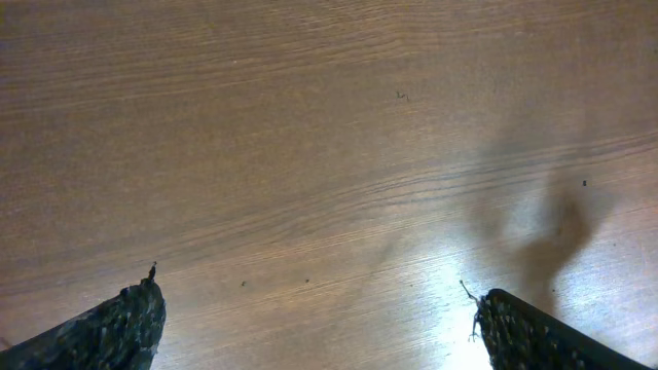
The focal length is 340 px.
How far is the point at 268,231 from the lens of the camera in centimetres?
35.9

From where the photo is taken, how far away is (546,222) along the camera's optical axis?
16.14 inches

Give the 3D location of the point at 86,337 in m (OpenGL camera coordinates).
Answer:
(-0.048, -0.030, -0.066)

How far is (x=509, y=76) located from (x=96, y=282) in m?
0.502

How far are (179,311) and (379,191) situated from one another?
0.823 feet

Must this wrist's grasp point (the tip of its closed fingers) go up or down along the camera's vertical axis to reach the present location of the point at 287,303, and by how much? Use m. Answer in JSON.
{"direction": "down", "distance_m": 0.097}

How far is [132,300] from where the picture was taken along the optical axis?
0.080 metres

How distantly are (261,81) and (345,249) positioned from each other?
20.1 centimetres

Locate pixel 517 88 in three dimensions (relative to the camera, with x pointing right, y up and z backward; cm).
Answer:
(21.9, 11.3, -38.7)

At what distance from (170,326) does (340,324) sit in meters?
0.185

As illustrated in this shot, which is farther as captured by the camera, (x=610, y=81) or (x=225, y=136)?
(x=610, y=81)

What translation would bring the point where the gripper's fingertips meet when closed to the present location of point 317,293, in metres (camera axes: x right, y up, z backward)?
(-0.013, -0.087, -0.278)

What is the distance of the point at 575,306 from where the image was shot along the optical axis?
42.8 cm

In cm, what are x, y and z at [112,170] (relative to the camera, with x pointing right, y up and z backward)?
(-21.6, 1.5, -32.9)

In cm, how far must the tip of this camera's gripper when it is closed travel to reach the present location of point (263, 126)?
27.8

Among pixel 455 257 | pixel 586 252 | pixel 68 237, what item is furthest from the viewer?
pixel 586 252

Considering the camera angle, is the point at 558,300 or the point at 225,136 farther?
the point at 558,300

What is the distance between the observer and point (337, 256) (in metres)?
0.373

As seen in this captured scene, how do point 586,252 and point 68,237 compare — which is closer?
point 68,237

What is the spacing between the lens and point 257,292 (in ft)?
1.191

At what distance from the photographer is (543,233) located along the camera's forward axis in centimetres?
41.1

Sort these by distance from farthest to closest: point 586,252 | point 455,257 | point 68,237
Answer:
point 586,252 → point 455,257 → point 68,237

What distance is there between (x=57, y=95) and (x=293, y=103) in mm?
225

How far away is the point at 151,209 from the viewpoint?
0.338 m

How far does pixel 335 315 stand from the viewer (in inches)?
14.93

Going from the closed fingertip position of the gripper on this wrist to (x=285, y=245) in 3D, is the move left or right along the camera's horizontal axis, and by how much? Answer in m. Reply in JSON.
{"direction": "left", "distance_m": 0.048}

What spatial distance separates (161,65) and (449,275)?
1.276 feet
